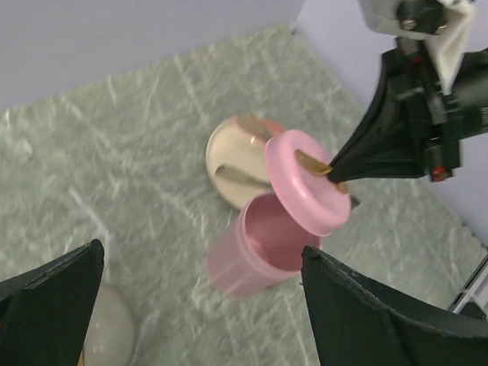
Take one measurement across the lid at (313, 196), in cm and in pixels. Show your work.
True size: about 10.2 cm
Edge pixels: (281, 133), (332, 232)
Apparent size = sqrt((332 - 281)^2 + (232 - 133)^2) = 111 px
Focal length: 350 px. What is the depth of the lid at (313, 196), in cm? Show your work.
Distance from the camera = focal length * true size / apparent size = 350 * 10.2 / 111 = 32.2 cm
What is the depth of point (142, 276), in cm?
49.9
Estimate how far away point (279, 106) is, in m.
0.719
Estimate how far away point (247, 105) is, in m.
0.693
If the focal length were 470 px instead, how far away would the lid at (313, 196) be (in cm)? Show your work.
Distance from the camera = focal length * true size / apparent size = 470 * 10.2 / 111 = 43.2 cm
